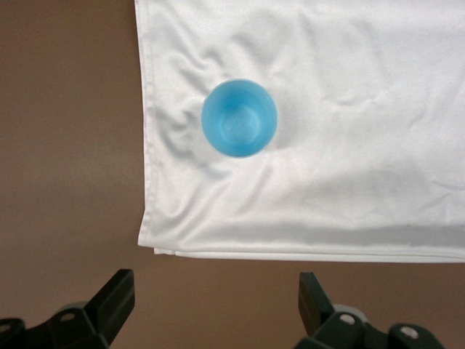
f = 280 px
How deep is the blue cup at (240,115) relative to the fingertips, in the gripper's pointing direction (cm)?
That'd be 20.1 cm.
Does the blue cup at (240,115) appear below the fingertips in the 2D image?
No.
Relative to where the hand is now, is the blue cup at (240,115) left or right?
Right.
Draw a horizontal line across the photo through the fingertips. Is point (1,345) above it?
No.
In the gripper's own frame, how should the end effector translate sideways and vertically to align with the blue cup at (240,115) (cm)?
It's 1.7 cm to the right and 12.2 cm up.
